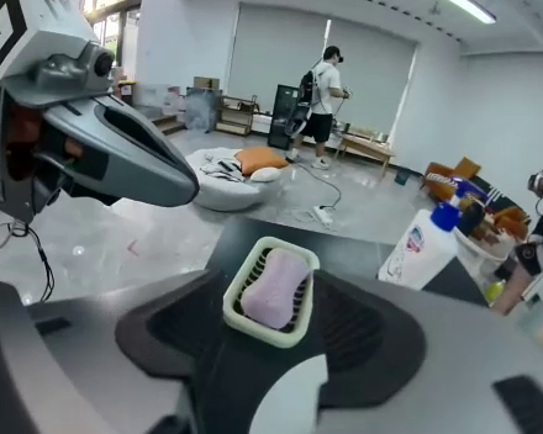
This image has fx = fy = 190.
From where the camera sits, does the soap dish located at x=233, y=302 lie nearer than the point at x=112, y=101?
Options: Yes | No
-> No
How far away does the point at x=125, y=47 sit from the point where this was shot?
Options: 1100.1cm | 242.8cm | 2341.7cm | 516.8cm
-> 242.8cm
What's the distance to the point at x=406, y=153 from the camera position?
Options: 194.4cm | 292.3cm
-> 292.3cm
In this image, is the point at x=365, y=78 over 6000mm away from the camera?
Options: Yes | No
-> No
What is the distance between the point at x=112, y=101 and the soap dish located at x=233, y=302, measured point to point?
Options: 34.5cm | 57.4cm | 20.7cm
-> 20.7cm
